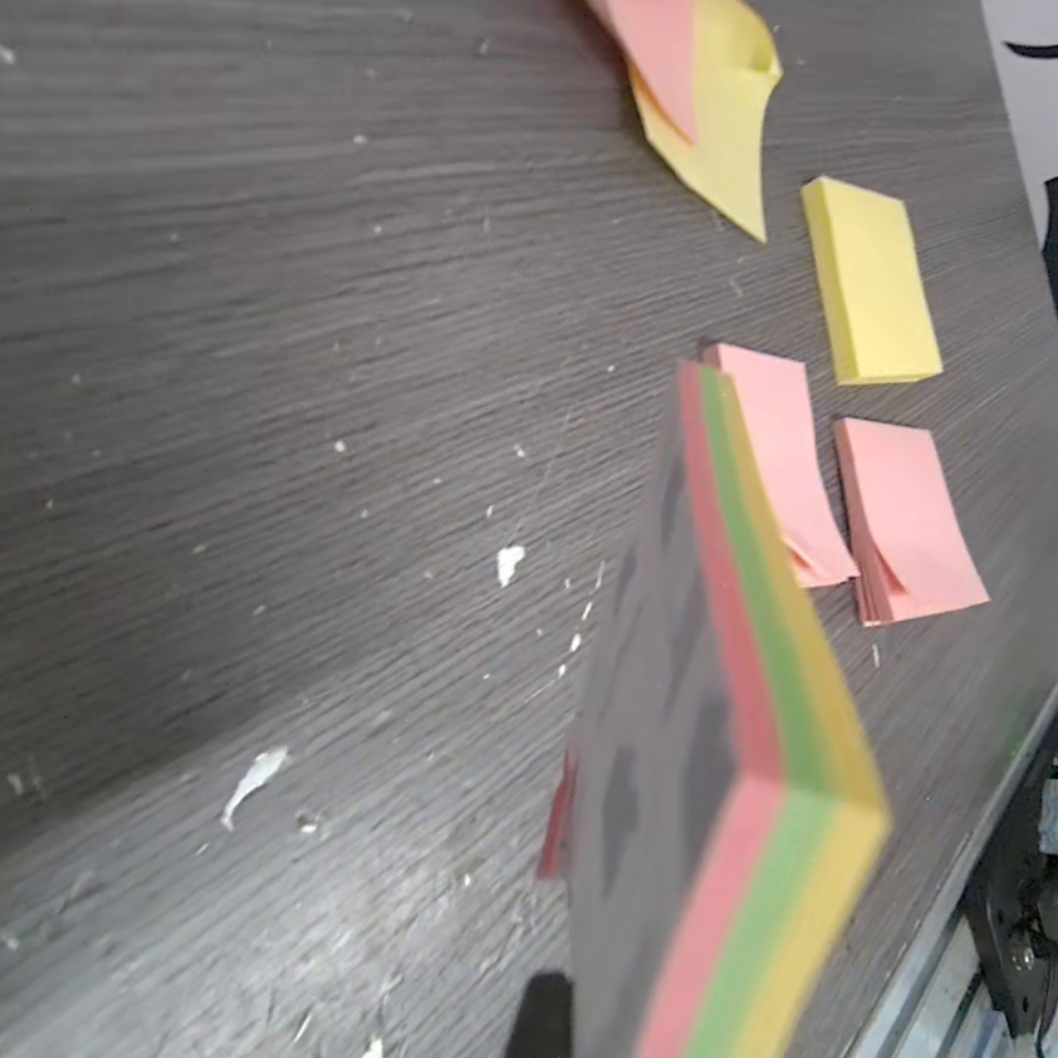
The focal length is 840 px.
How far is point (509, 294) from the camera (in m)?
0.218
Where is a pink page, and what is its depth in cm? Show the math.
Position in the image: (770, 381)
Endpoints: (750, 351), (844, 579)
Apparent size = √((844 - 750)² + (579 - 351)²) = 247 px
Actual size ≈ 7.9 cm
Depth = focal length · actual size / apparent size = 840 · 7.9 / 247 = 26.9 cm
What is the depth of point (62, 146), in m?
0.147
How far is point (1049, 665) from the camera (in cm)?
47.3
